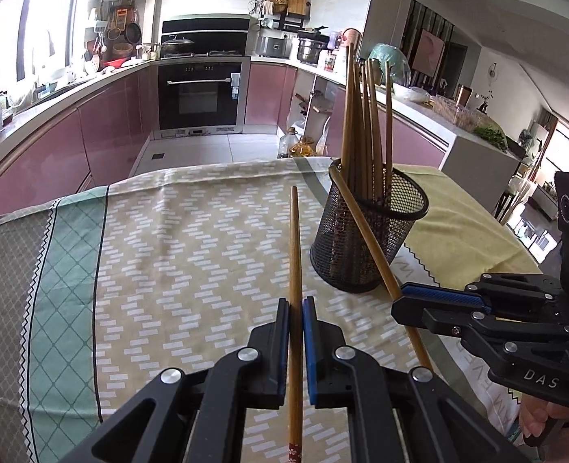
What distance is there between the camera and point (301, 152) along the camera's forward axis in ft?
5.427

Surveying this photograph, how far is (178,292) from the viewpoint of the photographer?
20.1 cm

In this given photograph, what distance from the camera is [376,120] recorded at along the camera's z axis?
207 mm

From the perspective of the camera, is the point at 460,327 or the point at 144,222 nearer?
the point at 460,327

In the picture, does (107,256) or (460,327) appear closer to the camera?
(460,327)

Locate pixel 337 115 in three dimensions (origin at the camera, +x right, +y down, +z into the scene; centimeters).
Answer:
(30.1, -66.5, 130.9)

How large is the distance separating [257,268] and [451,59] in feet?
15.381

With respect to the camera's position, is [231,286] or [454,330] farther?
[231,286]

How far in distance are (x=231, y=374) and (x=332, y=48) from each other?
7.036 feet

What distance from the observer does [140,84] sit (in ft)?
4.882

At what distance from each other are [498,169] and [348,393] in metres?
1.162

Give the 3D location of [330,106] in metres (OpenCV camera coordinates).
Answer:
(0.301, -0.845, 1.524)

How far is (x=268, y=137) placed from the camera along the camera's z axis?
7.793ft

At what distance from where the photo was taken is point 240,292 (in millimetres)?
213

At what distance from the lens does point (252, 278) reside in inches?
8.91

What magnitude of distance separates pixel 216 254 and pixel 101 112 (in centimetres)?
124.1

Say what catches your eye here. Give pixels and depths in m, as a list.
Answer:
- worktop (162, 262): 0.221 m
- wooden chopstick (295, 262): 0.139 m

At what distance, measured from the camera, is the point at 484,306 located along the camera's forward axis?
10.7 centimetres
